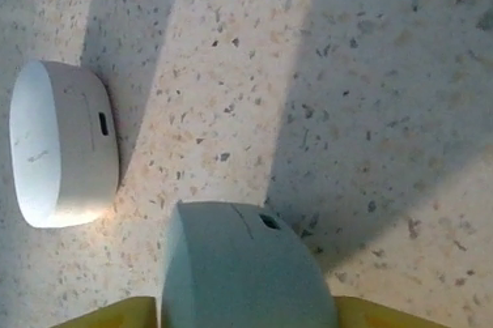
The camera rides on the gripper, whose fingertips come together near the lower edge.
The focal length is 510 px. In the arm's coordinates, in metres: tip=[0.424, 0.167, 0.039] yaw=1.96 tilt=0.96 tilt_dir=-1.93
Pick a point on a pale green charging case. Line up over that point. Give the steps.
Pale green charging case: at (245, 319)
Where the gripper would land: (243, 324)
Error right in the image ≈ 0.011 m
Error up in the image ≈ 0.004 m
Image right, in the arm's axes = (cos(yaw), sin(yaw)) = (cos(1.96), sin(1.96)) = (-0.379, 0.925)
Image up, in the arm's axes = (-sin(yaw), cos(yaw)) = (-0.925, -0.379)
Move = error right · image right + error up · image up = 0.011 · (-0.379, 0.925) + 0.004 · (-0.925, -0.379) = (-0.008, 0.009) m
Target = tip + move = (0.424, 0.167) + (-0.008, 0.009) = (0.416, 0.176) m
Length of the move = √((-0.008)² + 0.009²) = 0.012 m
Lined up before the move (within 0.02 m)? 0.012 < 0.02, so yes
